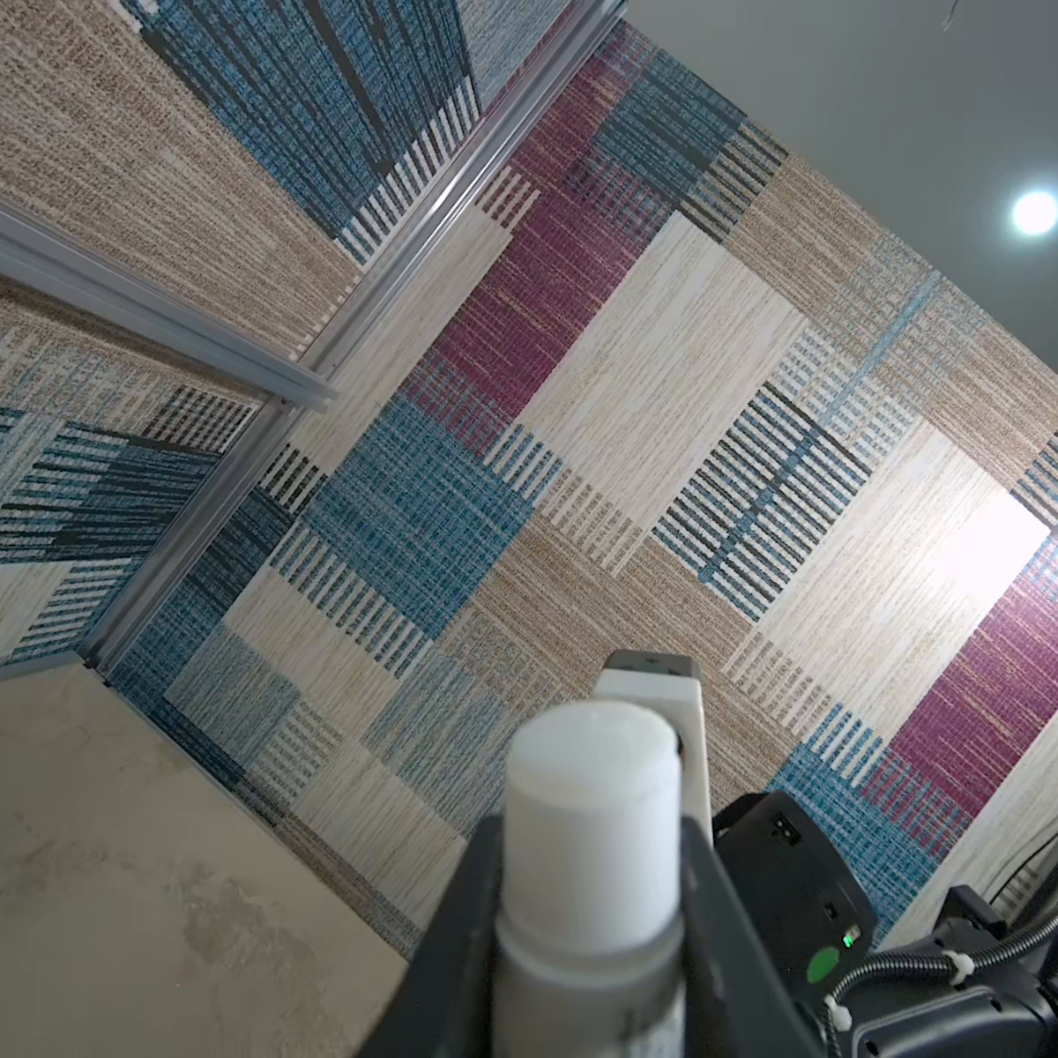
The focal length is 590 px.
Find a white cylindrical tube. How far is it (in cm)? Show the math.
Position in the image: (585, 923)
Endpoints: (502, 879), (678, 879)
Apparent span = 678 - 502 = 176 px
Physical span ≈ 2.1 cm
Depth = focal length × physical span / apparent span = 590 × 2.1 / 176 = 7.0 cm
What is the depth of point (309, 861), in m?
0.69
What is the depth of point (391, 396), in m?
0.71
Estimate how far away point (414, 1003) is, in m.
0.06
